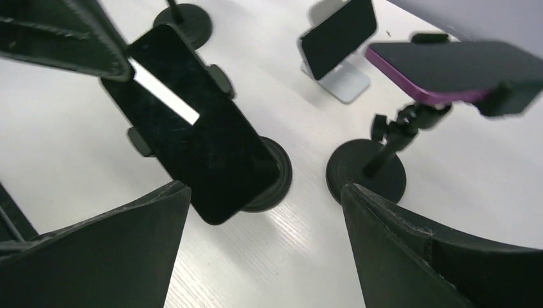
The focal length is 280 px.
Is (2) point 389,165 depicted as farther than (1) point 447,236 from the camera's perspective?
Yes

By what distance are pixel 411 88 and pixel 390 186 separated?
24.9 cm

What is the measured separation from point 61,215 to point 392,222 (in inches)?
18.35

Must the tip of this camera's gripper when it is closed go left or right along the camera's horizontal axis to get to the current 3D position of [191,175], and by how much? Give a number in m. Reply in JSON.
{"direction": "left", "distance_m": 0.053}

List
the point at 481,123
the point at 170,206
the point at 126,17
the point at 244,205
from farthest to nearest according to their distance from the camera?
the point at 126,17
the point at 481,123
the point at 244,205
the point at 170,206

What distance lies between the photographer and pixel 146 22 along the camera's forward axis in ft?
1.75

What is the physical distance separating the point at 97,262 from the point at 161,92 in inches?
5.86

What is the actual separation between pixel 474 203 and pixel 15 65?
80.1cm

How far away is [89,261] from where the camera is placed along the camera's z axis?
0.223ft

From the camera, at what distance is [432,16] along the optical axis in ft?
1.68

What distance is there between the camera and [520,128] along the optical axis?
0.42 meters

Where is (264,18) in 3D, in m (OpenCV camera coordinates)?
(-0.010, -0.256, 0.526)

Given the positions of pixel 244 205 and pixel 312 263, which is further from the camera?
pixel 312 263

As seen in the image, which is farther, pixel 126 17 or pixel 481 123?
pixel 126 17

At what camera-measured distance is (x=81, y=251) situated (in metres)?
0.07

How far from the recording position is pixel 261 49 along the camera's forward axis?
49.7 centimetres

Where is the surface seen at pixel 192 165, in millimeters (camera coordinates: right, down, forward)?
(-55, 9, 197)

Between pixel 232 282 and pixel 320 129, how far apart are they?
25.1cm

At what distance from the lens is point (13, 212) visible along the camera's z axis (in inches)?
15.85

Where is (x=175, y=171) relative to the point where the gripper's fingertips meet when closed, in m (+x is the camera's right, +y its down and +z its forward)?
(-0.065, -0.005, 0.048)

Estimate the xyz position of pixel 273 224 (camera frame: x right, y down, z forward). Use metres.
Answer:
(0.005, 0.099, 0.382)

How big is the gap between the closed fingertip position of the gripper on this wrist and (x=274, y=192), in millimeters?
241

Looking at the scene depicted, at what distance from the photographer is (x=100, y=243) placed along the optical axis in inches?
2.83

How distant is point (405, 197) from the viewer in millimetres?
389

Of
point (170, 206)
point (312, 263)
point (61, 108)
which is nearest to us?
point (170, 206)

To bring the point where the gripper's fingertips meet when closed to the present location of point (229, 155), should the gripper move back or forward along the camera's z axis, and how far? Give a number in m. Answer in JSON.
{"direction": "forward", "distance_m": 0.048}

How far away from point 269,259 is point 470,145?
13.56 inches
